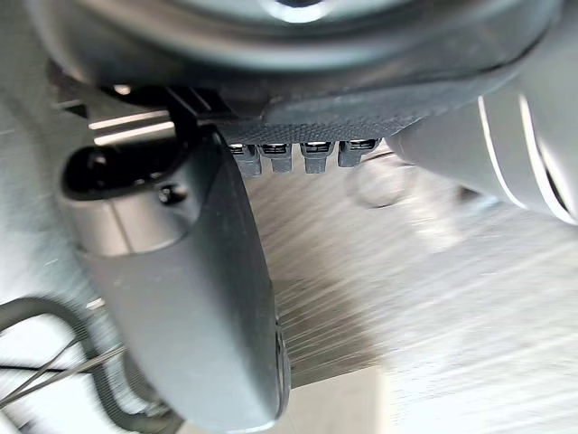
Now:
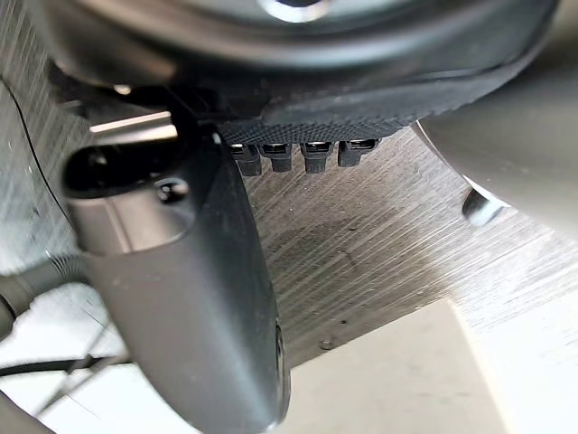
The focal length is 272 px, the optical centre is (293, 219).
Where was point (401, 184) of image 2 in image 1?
[341, 260]
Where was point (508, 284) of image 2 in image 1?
[432, 364]
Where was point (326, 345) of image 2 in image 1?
hidden
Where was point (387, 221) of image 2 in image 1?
[329, 288]
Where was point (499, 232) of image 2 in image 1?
[424, 317]
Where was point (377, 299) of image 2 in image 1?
[317, 355]
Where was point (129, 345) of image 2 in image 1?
on the gripper
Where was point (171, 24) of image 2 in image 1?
on the gripper
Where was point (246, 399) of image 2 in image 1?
on the gripper
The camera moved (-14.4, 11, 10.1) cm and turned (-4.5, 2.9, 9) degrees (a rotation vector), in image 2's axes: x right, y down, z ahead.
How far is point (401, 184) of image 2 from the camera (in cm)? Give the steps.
Same point in image 1: (341, 260)
Lens distortion: small
With the camera's turn undone = (341, 260) rotated by (4.5, -2.9, -9) degrees = (331, 231)
Disparity in x = 331 - 401 = -70 px
Pixels from centre = 331 - 293 = 38 px
Depth = (focal length · move right - pixels from centre · move ahead) / disparity = (272 · (-14.4) - 38 · 10.1) / (-70) = (-3916.8 - 383.8) / (-70) = -4300.6 / (-70) = 61.4 cm
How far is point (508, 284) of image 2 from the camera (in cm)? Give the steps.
Same point in image 1: (432, 364)
Lens distortion: small
With the camera's turn undone = (432, 364) rotated by (4.5, -2.9, -9) degrees = (429, 314)
Disparity in x = 429 - 508 = -79 px
Pixels from centre = 429 - 293 = 136 px
Depth = (focal length · move right - pixels from centre · move ahead) / disparity = (272 · (-14.4) - 136 · 10.1) / (-79) = (-3916.8 - 1373.6) / (-79) = -5290.4 / (-79) = 67.0 cm
